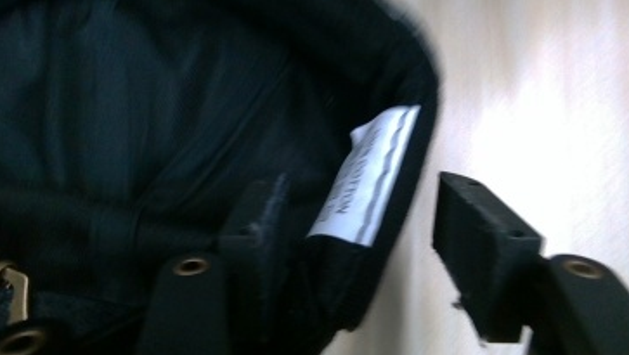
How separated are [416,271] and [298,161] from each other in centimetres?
5.9

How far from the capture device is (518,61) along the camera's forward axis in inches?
5.85

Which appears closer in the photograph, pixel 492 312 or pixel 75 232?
pixel 492 312

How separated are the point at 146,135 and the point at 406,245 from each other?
0.116m

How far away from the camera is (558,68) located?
5.74 inches

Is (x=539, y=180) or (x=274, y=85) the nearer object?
(x=539, y=180)

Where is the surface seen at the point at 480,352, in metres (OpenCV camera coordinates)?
(0.057, 0.060, 0.126)

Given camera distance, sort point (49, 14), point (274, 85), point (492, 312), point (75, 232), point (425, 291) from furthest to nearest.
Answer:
point (49, 14)
point (274, 85)
point (425, 291)
point (75, 232)
point (492, 312)

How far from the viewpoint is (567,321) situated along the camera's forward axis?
0.177ft

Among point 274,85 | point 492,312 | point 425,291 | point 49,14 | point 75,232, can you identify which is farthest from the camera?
point 49,14

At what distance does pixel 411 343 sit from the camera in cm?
13.0

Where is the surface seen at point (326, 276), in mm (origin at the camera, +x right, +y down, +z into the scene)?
(3, 21, 79)

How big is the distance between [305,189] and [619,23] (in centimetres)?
14.4

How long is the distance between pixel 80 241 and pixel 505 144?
14.8cm

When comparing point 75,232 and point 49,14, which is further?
point 49,14

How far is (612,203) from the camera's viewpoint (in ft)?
0.430

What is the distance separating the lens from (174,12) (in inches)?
6.68

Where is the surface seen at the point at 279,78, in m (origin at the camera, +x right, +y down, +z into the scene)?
(-0.014, -0.042, 0.159)

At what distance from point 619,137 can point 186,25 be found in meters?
0.183

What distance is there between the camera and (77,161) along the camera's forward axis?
16.2cm

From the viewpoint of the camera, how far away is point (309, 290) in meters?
0.079

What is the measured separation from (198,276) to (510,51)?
149mm

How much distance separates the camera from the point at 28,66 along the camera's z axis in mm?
175
